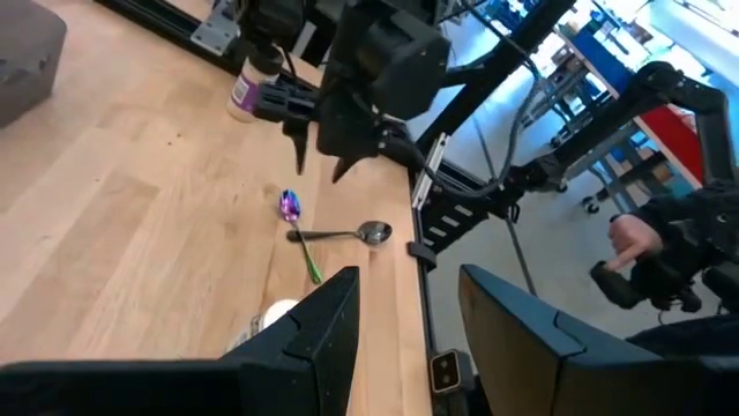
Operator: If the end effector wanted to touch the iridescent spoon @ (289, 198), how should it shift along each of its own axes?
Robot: left: 4.8 inches, down: 3.9 inches, forward: 14.9 inches
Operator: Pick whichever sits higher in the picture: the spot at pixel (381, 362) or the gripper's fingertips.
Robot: the gripper's fingertips
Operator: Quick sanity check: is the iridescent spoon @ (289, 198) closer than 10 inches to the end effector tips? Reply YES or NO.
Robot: NO
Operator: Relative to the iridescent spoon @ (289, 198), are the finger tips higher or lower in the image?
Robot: lower
